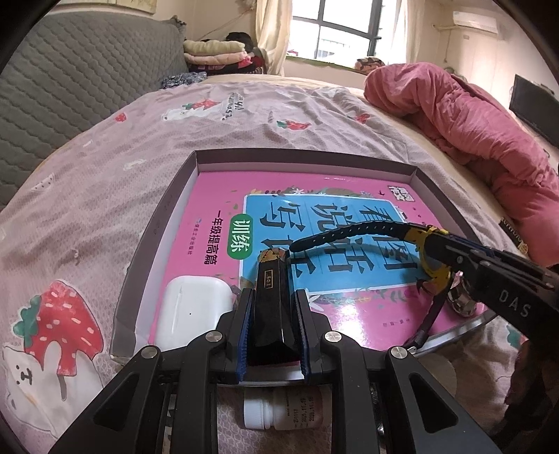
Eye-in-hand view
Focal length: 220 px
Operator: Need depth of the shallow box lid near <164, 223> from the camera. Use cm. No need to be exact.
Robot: 16 centimeters from the camera.
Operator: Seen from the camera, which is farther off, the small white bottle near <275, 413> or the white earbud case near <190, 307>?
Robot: I think the white earbud case.
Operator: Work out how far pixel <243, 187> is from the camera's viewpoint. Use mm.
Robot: The depth is 222 millimeters.
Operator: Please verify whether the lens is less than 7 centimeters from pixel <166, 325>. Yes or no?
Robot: no
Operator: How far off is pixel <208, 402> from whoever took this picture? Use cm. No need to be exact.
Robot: It's about 5 centimeters away.
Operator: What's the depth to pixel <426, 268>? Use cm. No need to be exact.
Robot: Depth: 15 centimeters.
